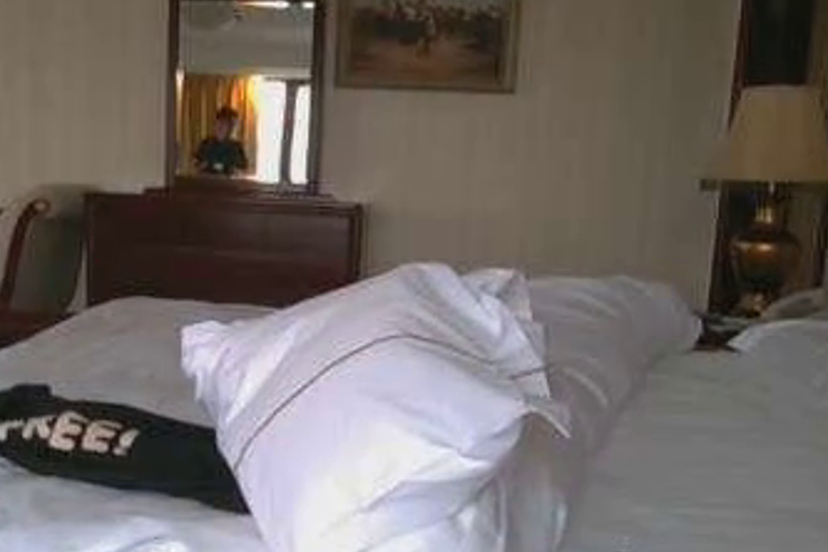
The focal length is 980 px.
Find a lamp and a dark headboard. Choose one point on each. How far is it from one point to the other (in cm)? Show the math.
Lamp: at (777, 145), depth ≈ 287.2 cm
Dark headboard: at (237, 249), depth ≈ 398.4 cm
Difference in the image plane ≈ 171.2 cm
Depth difference = 398.4 - 287.2 = 111.2 cm
Straight-line distance = √(difference in the image plane² + depth difference²) = √(171.2² + 111.2²) = 204.1 cm
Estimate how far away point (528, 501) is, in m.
0.991
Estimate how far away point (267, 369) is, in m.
1.039
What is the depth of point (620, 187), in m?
4.242
